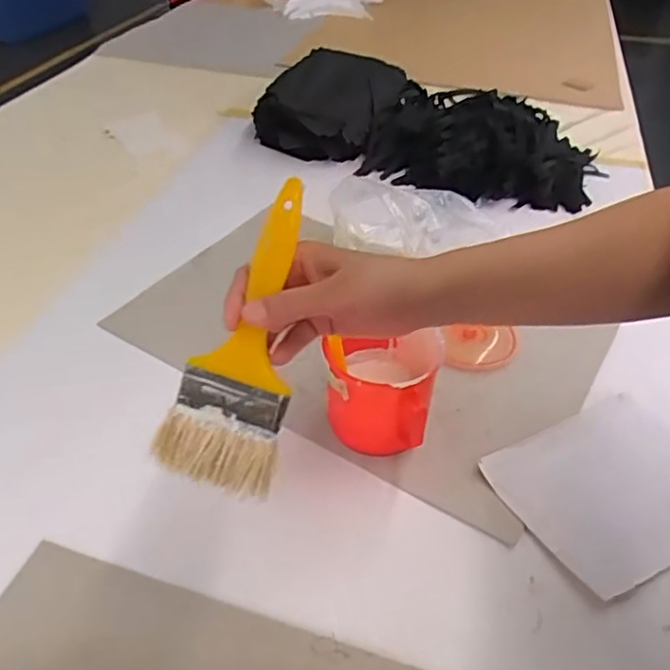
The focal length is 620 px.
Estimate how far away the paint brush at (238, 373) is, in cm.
38.8
